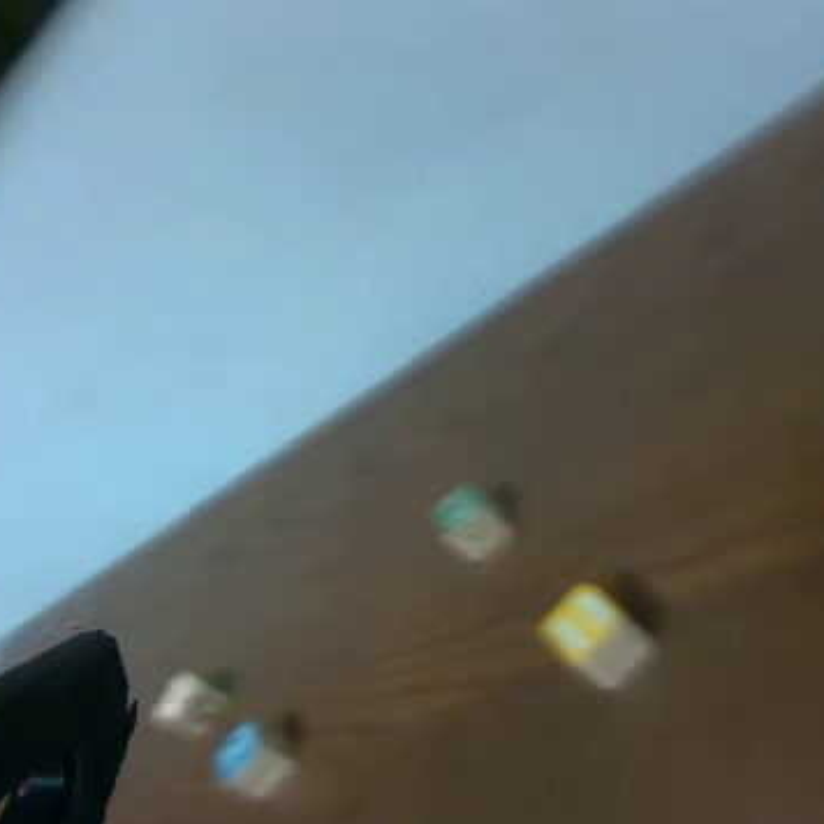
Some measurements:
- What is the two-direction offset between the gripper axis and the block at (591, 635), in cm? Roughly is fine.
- 5 centimetres right, then 16 centimetres down
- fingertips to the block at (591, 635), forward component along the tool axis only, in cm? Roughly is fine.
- 19 centimetres
